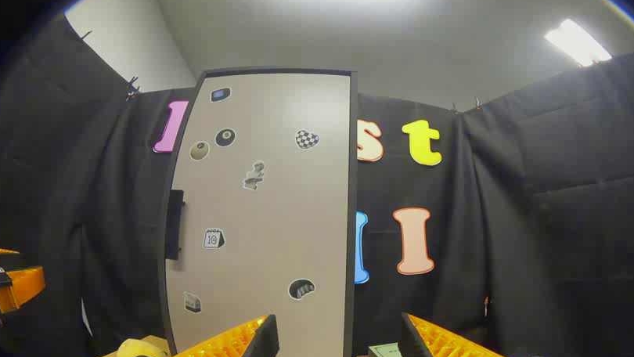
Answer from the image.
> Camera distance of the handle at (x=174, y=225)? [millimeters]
402 mm, roughly.
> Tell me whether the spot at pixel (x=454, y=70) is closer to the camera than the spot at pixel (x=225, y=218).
No
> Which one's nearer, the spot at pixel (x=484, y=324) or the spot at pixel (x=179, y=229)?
The spot at pixel (x=179, y=229), by the look of it.
